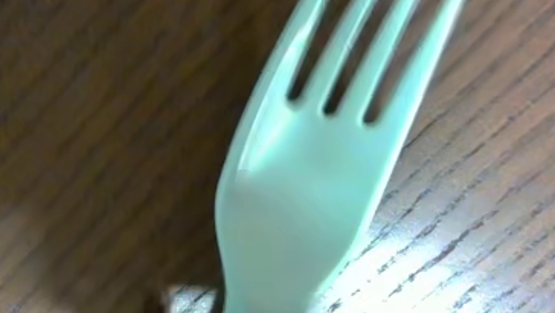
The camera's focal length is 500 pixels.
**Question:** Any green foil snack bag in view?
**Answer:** No

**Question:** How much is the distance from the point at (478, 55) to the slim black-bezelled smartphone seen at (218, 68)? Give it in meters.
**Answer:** I don't see any slim black-bezelled smartphone in this image.

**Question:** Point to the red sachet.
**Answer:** I don't see the red sachet anywhere in the frame.

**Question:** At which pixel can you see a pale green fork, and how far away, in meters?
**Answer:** (325, 161), 0.079 m

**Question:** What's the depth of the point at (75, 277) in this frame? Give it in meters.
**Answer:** 0.089 m

